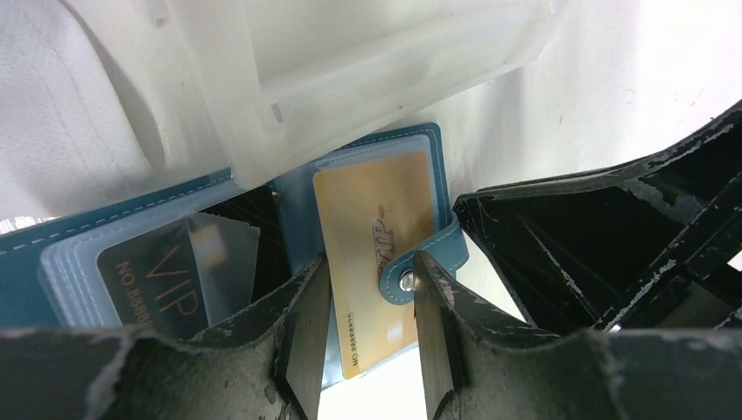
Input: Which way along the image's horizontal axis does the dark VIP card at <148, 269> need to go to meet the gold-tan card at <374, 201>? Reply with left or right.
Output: Right
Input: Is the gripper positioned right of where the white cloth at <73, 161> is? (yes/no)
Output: Yes
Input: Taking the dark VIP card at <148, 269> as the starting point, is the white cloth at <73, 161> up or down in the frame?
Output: Up
